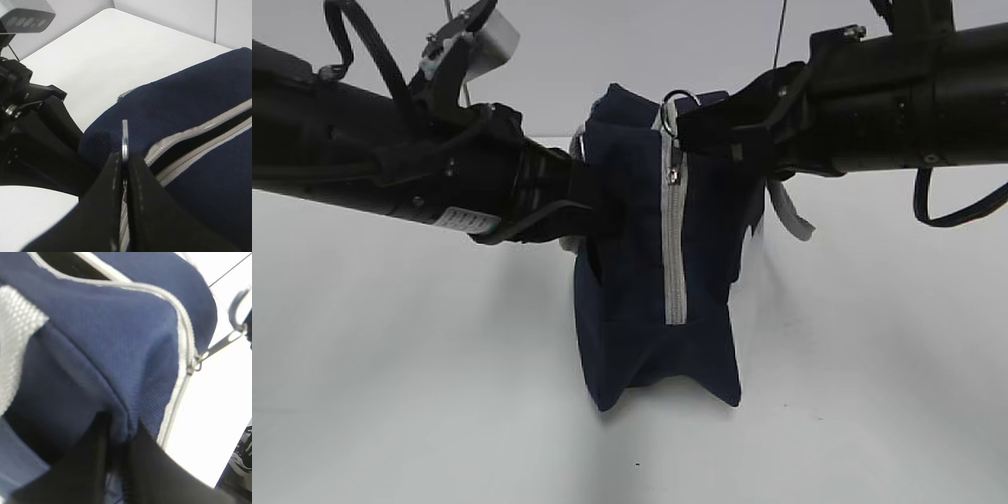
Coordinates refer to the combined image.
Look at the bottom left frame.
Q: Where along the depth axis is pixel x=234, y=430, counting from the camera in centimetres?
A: It's roughly 49.4 cm from the lens.
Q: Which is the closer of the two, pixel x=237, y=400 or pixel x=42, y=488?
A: Pixel x=42, y=488 is closer to the camera.
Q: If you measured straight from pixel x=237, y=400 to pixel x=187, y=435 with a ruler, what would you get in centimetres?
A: ~17.2 cm
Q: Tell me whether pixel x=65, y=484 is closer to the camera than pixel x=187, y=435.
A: yes
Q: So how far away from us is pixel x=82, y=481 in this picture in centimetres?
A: 6.5 cm, roughly.
